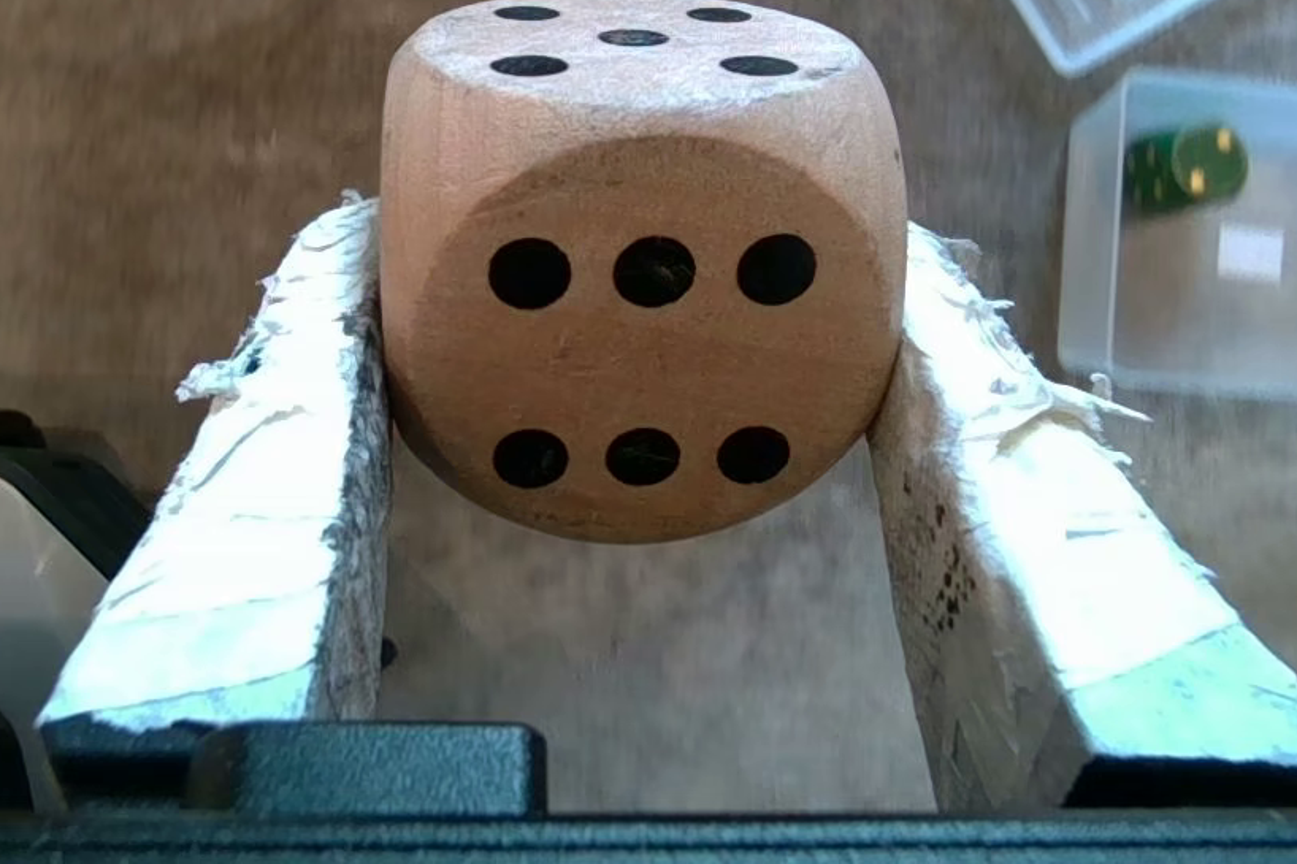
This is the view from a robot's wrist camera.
Jaw opening for the green die located at (x=1186, y=164)?
0.046 m.

Depth reading at the green die located at (x=1186, y=164)?
0.607 m.

